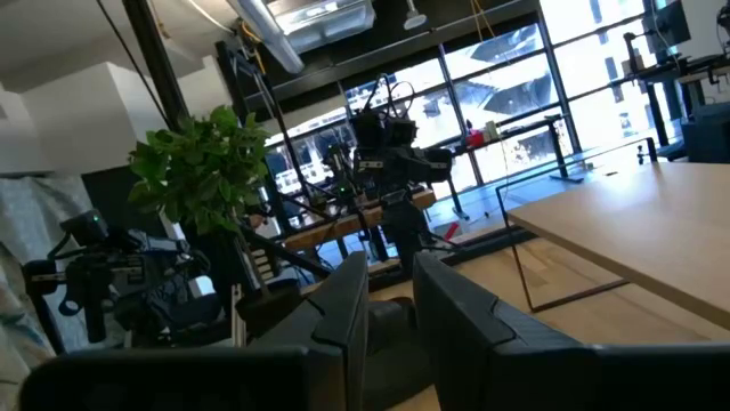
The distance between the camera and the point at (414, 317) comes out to 20.5in.
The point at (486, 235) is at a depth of 32.7in.
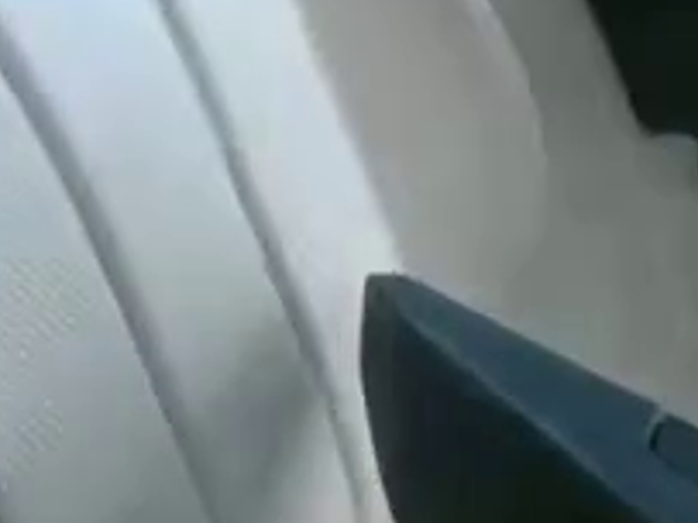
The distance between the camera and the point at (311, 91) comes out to 4.6in.
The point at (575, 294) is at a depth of 108.6in.
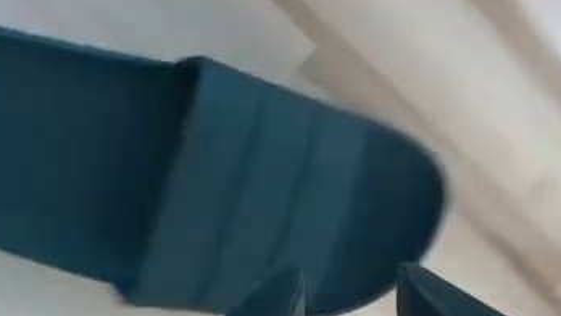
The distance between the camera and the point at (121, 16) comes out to 8.9in.
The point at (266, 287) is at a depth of 3.5in.
